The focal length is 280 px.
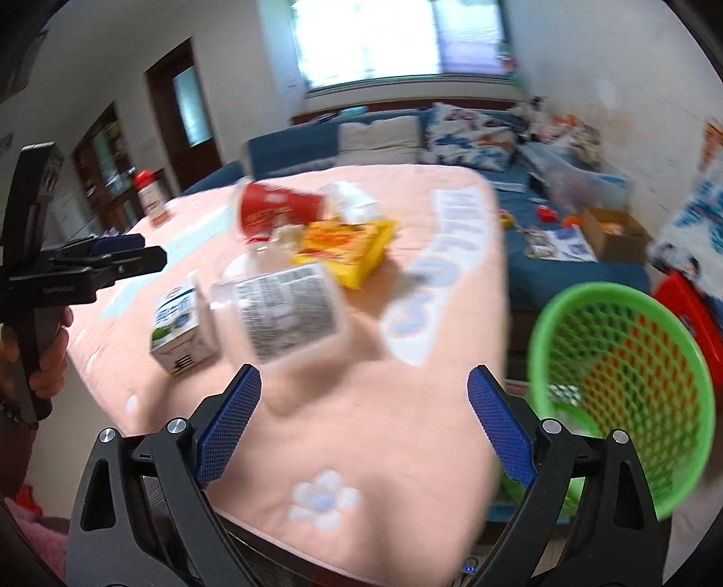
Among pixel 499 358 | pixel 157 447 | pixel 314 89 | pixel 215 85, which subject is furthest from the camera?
pixel 314 89

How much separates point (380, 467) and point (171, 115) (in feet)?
12.14

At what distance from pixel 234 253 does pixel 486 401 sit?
428 millimetres

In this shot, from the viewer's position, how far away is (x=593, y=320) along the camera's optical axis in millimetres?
253

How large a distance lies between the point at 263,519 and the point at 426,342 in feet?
0.63

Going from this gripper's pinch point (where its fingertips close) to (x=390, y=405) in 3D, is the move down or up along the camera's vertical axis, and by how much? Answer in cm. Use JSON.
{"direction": "down", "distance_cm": 4.6}

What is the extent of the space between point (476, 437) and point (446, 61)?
2896 mm

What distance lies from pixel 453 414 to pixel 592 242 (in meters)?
0.95

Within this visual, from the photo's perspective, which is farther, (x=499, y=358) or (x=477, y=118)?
(x=477, y=118)

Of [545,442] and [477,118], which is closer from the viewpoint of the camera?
[545,442]

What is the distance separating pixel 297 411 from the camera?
195 millimetres

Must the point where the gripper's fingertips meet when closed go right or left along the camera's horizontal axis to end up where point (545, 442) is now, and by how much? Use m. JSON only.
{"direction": "right", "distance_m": 0.051}

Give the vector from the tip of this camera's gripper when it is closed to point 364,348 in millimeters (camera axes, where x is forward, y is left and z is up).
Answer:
(106, 1, -12)

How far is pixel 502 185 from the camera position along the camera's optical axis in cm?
122.7

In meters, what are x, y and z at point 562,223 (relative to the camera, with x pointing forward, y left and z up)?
(0.856, -0.767, 0.264)

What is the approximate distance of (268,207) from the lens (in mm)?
316

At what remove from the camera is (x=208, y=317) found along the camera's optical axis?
0.27 meters

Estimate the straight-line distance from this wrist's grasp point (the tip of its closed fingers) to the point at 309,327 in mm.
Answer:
71

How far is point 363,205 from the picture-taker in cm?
37.6

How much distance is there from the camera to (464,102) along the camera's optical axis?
177.2 centimetres

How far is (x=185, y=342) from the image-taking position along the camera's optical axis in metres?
0.23

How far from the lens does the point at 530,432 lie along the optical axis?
6.4 cm

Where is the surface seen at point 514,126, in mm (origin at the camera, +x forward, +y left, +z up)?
(1430, -1010, 1107)

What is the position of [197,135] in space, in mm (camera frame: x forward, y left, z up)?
(2424, 1941, 1805)

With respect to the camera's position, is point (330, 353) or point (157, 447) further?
point (330, 353)

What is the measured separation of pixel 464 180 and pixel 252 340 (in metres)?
0.51

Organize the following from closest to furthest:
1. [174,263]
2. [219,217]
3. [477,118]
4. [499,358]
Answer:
[499,358], [174,263], [219,217], [477,118]
